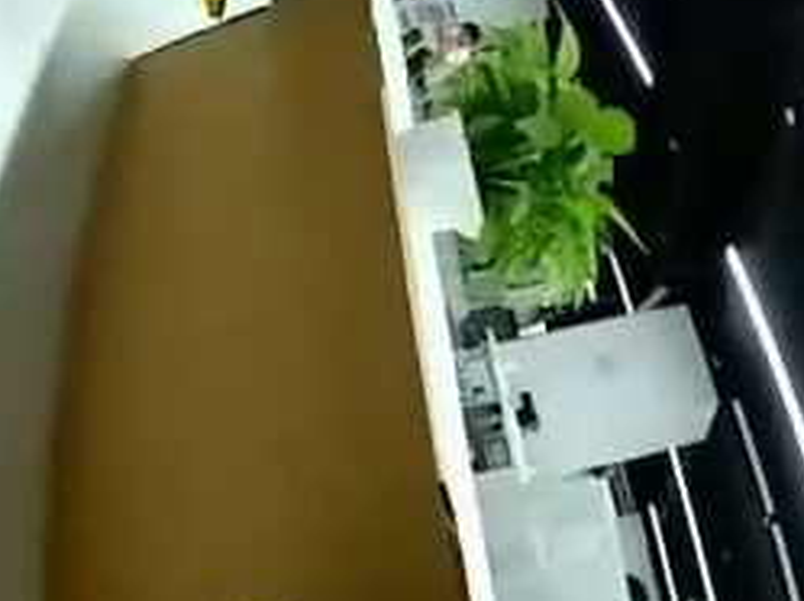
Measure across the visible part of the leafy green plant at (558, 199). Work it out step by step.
Real size ~ 37.0 cm
Edge pixels: (523, 27), (578, 296)
Size in pixels = sqrt((578 - 523)**2 + (296 - 27)**2) = 275 px
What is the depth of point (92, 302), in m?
0.196
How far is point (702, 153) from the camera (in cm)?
432.1
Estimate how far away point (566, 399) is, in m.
5.208
